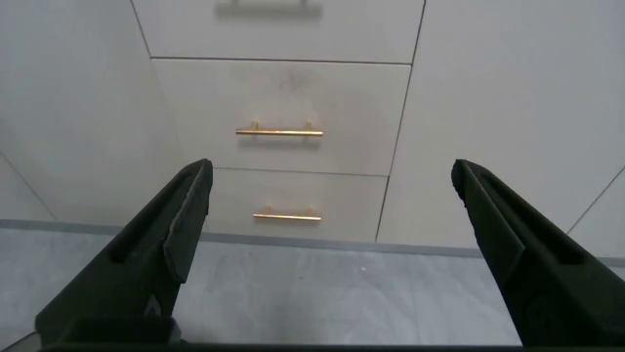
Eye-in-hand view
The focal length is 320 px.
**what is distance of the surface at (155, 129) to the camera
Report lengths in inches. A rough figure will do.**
24

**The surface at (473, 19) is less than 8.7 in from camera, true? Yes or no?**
No

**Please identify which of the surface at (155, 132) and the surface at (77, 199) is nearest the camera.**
surface at (155, 132)

